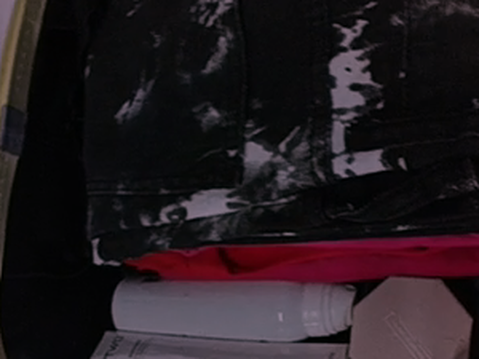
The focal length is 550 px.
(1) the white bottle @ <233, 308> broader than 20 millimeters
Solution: Yes.
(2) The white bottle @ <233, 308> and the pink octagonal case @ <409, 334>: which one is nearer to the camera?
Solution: The pink octagonal case.
